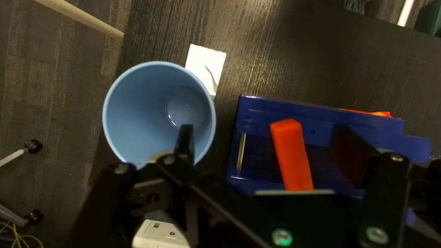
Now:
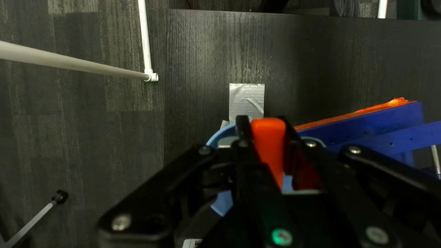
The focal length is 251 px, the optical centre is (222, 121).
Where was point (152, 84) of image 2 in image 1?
hidden
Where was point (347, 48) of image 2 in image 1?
[318, 36]
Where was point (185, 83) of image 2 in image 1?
[145, 33]
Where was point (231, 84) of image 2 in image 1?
[191, 45]
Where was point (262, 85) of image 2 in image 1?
[223, 54]
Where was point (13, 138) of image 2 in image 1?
[2, 77]
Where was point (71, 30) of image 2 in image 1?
out of view
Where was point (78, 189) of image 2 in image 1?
[53, 143]
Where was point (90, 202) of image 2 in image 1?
[61, 159]
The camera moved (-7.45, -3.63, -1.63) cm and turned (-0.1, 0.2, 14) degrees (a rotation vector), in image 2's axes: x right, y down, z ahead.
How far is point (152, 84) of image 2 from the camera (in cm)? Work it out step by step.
In image 1: hidden, so can't triangulate
Depth ≈ 130.4 cm
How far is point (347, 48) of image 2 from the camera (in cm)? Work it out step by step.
In image 1: (318, 36)
Lens distortion: small
Corrected for the turn = (318, 36) rotated by (0.1, -0.2, -14) degrees = (294, 15)
Parallax in x = 294 - 347 = -53 px
Pixels from centre = 294 - 222 = 72 px
Depth = (focal length · move right - pixels from centre · move ahead) / parallax = (251 · (-7.45) - 72 · (-1.63)) / (-53) = (-1869.95 - (-117.36)) / (-53) = -1752.59 / (-53) = 33.1 cm
